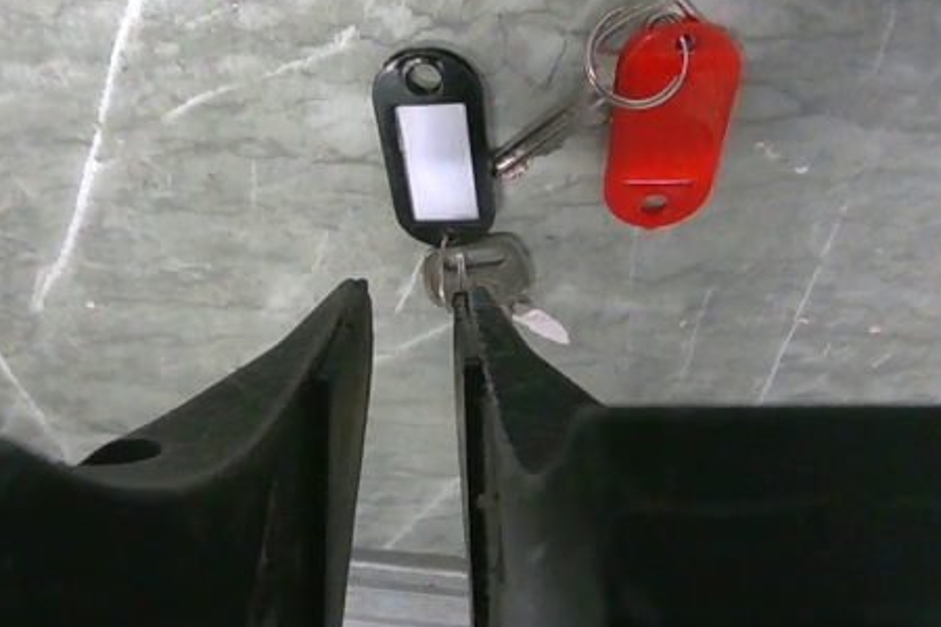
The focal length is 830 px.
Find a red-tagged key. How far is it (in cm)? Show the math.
Pixel: (663, 159)
Opposite edges: (615, 109), (724, 137)
Span in the image = √((724 - 615)² + (137 - 109)²) = 113 px
Physical span ≈ 2.3 cm
Depth = focal length · physical span / span in the image = 830 · 2.3 / 113 = 16.9 cm
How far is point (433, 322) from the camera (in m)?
0.205
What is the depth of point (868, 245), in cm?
18.1
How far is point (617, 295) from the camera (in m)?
0.195
